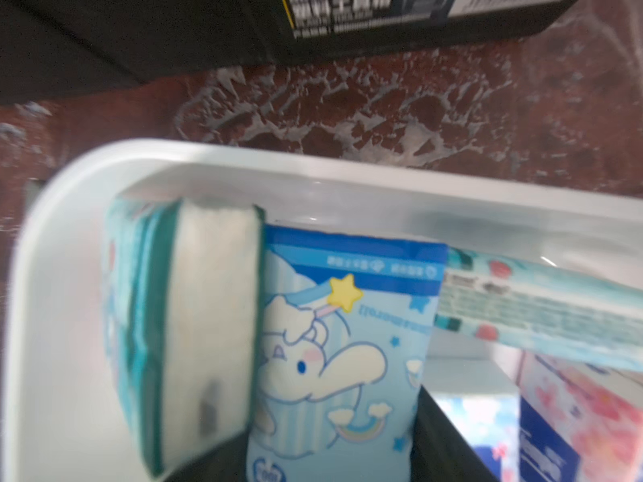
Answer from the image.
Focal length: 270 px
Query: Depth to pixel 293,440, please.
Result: It's about 7.2 cm away.
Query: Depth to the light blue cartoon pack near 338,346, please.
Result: It's about 7.1 cm away.
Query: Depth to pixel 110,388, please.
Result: It's about 13.1 cm away.
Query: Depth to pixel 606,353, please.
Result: It's about 8.1 cm away.
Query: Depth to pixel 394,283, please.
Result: It's about 7.0 cm away.
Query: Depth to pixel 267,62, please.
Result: It's about 13.5 cm away.
